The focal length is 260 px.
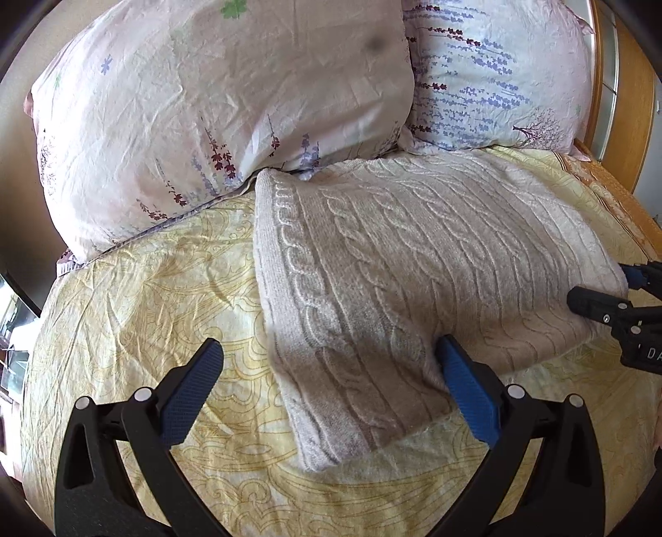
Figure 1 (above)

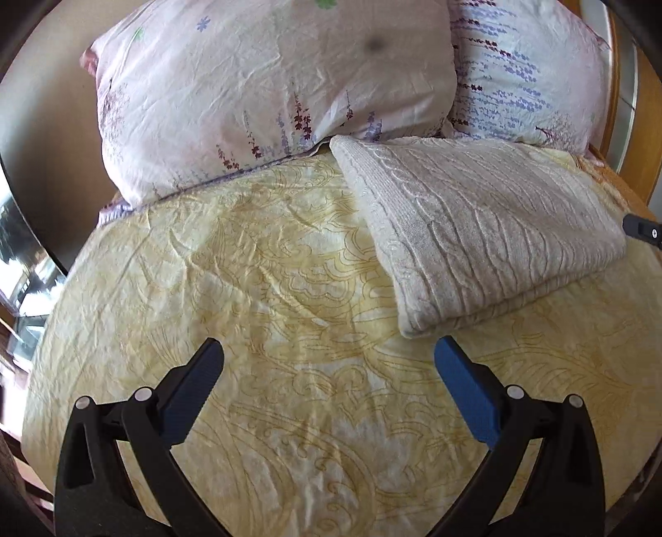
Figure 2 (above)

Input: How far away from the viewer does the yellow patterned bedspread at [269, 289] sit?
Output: 178mm
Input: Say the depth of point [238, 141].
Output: 254mm
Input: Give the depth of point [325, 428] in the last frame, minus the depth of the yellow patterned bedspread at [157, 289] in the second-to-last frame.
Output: -83mm
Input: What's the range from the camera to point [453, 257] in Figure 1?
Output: 116mm
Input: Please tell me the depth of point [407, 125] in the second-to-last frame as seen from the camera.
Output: 315mm
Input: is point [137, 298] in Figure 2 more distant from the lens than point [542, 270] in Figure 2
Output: yep
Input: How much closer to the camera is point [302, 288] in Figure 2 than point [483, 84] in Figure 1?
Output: 47mm
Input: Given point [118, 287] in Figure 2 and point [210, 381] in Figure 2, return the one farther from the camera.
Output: point [118, 287] in Figure 2
